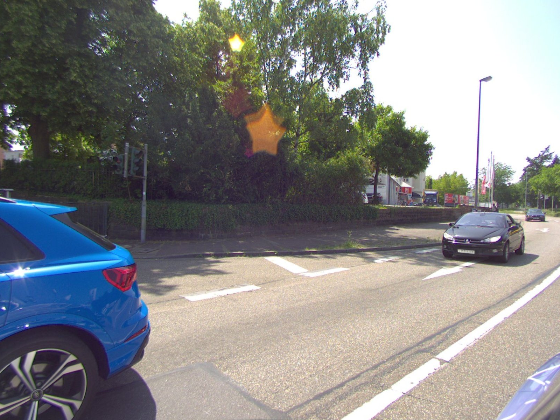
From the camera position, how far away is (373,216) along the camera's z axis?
2155 centimetres

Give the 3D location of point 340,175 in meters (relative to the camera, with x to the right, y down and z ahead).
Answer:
(3.22, -1.80, 18.98)

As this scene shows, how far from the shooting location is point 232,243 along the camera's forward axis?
1232cm

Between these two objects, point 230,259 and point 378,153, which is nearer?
point 230,259

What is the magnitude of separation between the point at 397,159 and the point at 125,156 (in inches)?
750

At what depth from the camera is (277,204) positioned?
623 inches

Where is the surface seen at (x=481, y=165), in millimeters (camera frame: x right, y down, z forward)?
(13965, -2986, 24993)

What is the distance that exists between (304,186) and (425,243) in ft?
20.3

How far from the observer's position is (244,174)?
1418 centimetres

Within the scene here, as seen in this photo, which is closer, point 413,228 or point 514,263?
point 514,263

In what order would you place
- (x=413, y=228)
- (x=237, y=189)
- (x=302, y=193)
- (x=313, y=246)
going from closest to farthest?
(x=313, y=246) → (x=237, y=189) → (x=302, y=193) → (x=413, y=228)

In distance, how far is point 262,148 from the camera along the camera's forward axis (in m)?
13.5

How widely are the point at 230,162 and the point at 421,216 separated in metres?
18.3

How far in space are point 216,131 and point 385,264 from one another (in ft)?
26.4

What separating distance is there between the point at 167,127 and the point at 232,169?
3190mm

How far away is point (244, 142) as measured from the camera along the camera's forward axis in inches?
572

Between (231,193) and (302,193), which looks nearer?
(231,193)

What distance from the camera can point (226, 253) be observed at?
1046cm

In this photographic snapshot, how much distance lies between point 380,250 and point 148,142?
30.5 feet

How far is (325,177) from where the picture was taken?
710 inches

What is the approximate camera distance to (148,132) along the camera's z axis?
12.9 meters

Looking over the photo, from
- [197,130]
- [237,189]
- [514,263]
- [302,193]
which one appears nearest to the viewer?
[514,263]

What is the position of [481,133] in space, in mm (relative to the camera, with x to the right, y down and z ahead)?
(13973, -5133, 24968)
